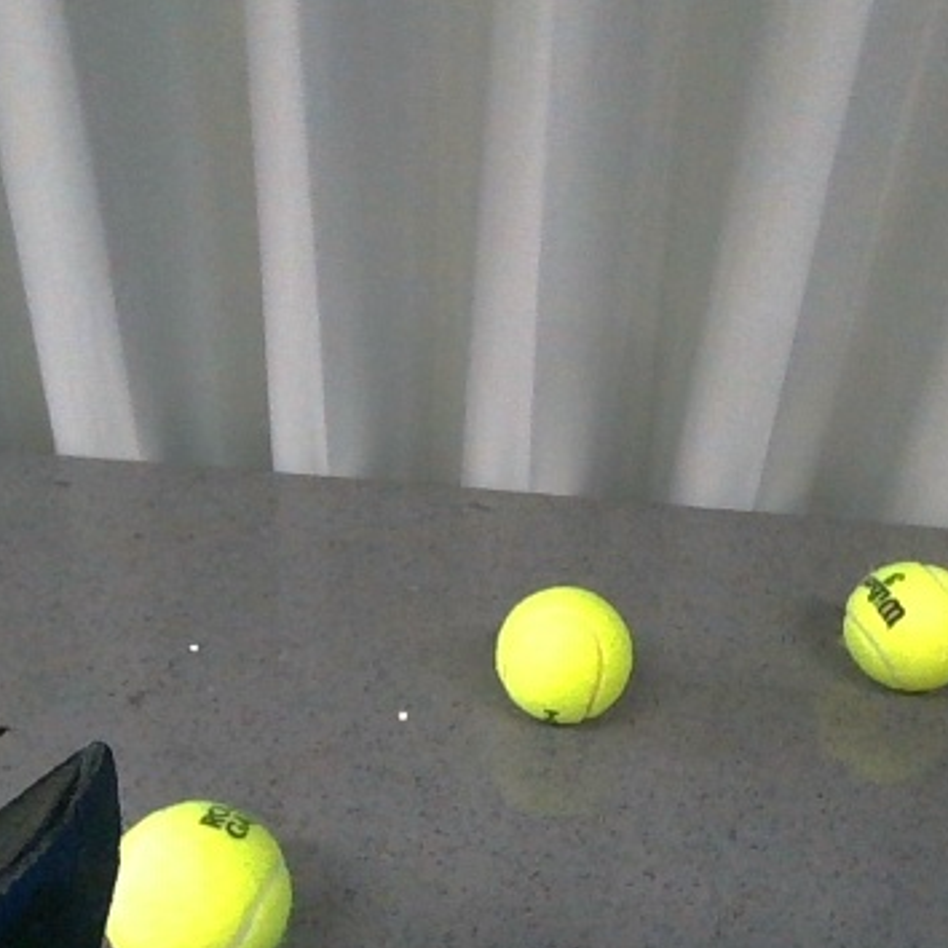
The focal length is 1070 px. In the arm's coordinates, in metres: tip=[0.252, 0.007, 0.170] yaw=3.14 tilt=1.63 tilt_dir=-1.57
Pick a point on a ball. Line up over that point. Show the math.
Ball: at (202, 893)
Where the gripper would land: below the picture
Error right in the picture ≈ -0.086 m
Error up in the picture ≈ 0.194 m
Picture right, in the arm's axes = (cos(yaw), sin(yaw)) = (cos(3.14), sin(3.14)) = (-1.000, 0.002)
Picture up, in the arm's axes = (-sin(yaw), cos(yaw)) = (-0.002, -1.000)
Move = error right × picture right + error up × picture up = -0.086 × (-1.000, 0.002) + 0.194 × (-0.002, -1.000) = (0.086, -0.194) m
Goal = tip + move = (0.252, 0.007) + (0.086, -0.194) = (0.338, -0.187) m
Length of the move = √(0.086² + (-0.194)²) = 0.212 m
Lined up already (within 0.02 m)? 0.212 ≥ 0.02, so no
